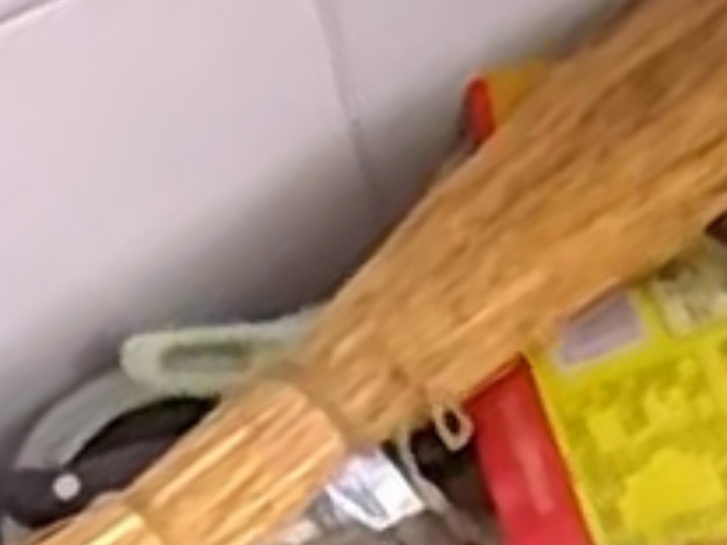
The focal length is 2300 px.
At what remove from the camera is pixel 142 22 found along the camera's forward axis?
0.521 metres

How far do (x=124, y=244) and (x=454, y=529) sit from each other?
0.350ft

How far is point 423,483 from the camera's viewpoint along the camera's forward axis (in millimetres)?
546

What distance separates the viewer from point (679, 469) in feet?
1.673

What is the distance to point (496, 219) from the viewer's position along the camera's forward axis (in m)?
0.529

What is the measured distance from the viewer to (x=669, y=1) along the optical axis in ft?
1.857

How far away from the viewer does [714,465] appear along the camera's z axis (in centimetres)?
50.8

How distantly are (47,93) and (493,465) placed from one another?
0.131m

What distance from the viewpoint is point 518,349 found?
53.5 centimetres

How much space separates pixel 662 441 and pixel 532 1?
0.403 feet

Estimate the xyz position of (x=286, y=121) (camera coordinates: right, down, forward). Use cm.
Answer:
(-1.8, -3.6, 56.5)

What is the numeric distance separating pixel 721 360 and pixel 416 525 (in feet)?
0.274

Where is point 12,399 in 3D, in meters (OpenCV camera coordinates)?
(-0.087, 0.032, 0.585)

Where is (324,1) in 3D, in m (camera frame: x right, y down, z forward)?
(-0.009, -0.062, 0.541)

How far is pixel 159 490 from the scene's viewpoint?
518 mm

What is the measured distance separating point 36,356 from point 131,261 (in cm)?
3.4

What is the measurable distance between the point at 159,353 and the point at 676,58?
0.474 feet

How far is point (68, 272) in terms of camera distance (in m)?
0.567
